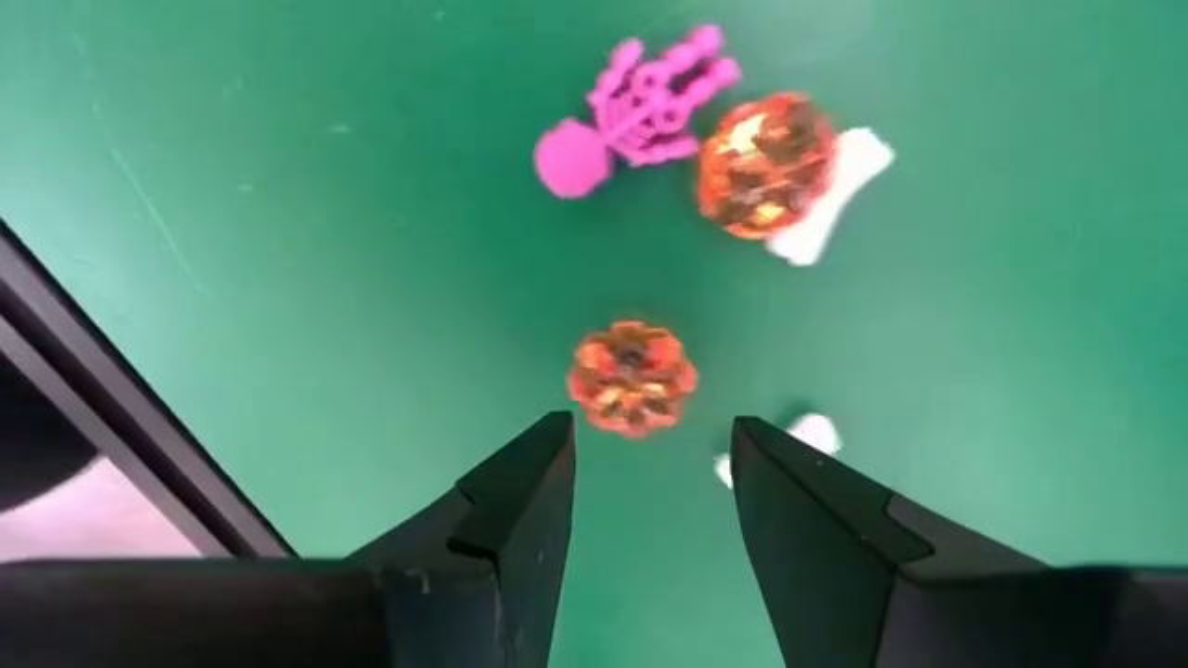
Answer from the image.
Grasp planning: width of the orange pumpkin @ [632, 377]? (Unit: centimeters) 2.2
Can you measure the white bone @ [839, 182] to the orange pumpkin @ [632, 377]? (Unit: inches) 1.8
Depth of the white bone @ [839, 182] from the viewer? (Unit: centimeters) 9.5
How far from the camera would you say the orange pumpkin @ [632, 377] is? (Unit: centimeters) 10.5
